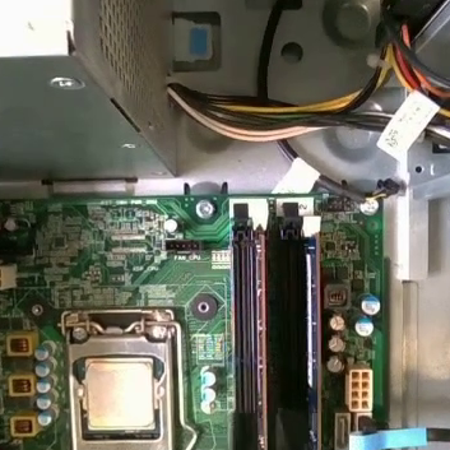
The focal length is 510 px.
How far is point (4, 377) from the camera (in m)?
0.228
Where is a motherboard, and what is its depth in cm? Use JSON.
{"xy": [83, 339], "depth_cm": 22.5}
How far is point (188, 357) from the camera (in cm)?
22.7
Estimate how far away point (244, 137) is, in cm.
21.5
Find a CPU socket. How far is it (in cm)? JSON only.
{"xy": [123, 352], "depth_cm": 22.2}
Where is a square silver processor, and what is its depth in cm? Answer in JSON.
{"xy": [120, 394], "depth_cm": 22.3}
